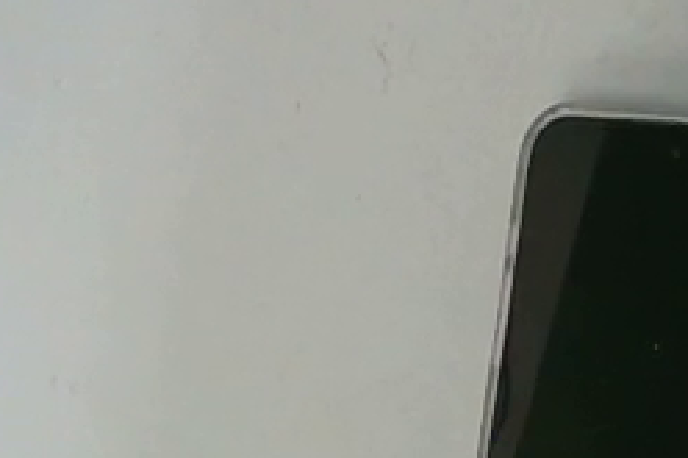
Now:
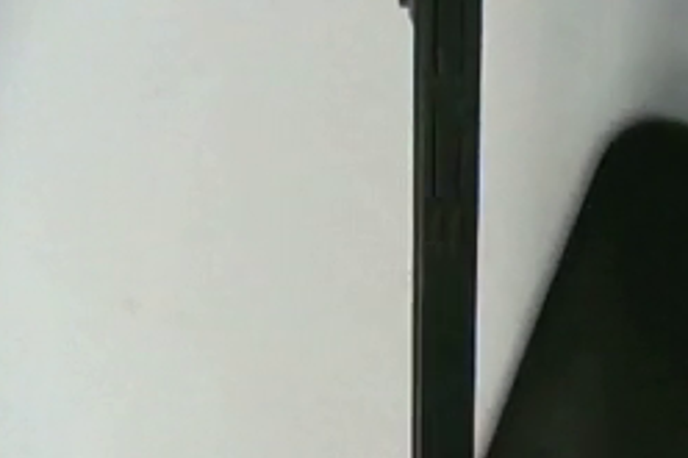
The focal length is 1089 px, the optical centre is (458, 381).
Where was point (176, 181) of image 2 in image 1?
[77, 283]
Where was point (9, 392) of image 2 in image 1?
out of view
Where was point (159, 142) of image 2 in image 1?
[68, 255]
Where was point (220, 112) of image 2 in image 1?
[100, 228]
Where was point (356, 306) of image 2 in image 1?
[178, 365]
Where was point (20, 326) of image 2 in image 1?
out of view
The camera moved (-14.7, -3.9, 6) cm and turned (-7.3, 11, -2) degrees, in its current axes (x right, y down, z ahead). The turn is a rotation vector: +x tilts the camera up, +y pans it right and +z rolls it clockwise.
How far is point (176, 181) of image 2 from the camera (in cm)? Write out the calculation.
Match in image 1: (77, 283)
Lens distortion: small
Corrected for the turn = (77, 283) rotated by (7.3, -11, 2) degrees = (-183, 105)
Shift in x = -183 - 176 = -359 px
Pixels from centre = -183 - 458 = -641 px
Depth = (focal length * move right - pixels from centre * move ahead) / shift = (1089 * (-14.7) - (-641) * 6) / (-359) = (-16008.3 - (-3846)) / (-359) = -12162.3 / (-359) = 33.9 cm
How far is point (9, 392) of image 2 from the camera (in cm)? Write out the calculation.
Match in image 1: out of view, so can't triangulate
Estimated depth ≈ 38.8 cm
